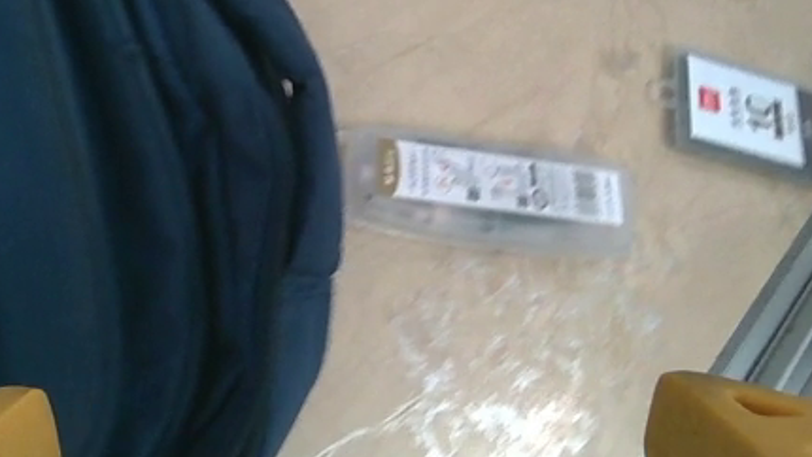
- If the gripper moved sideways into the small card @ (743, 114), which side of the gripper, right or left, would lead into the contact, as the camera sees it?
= right
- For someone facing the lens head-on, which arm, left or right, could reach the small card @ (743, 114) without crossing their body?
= left
